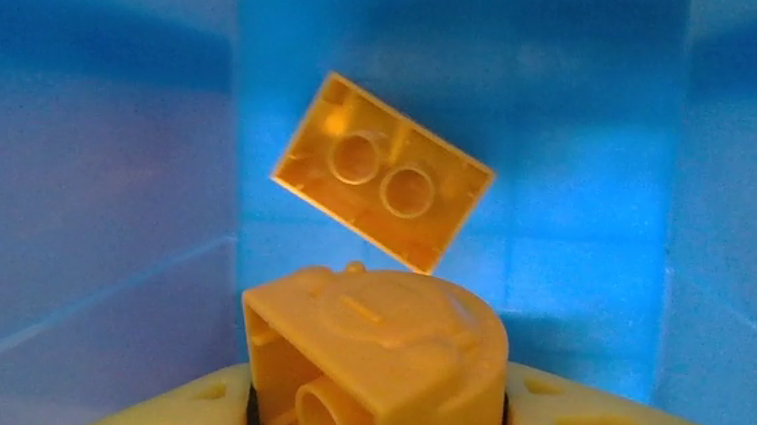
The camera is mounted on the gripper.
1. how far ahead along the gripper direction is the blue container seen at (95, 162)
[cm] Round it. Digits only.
3
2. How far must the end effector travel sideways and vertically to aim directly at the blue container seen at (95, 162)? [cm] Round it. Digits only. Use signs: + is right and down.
(-6, -3)
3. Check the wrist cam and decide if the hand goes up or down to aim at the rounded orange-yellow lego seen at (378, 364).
up
